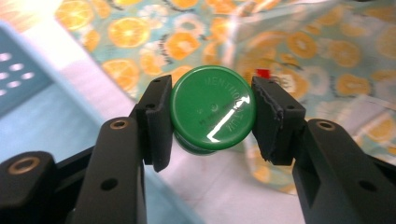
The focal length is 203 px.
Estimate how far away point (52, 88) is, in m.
0.234
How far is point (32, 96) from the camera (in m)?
0.227
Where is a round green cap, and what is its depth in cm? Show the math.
Position in the image: (212, 109)
Edge pixels: (213, 65), (213, 151)
Size in the image = 151 − 65 = 86 px
True size ≈ 3.7 cm
Depth = focal length × true size / size in the image = 203 × 3.7 / 86 = 8.7 cm
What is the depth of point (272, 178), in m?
0.227
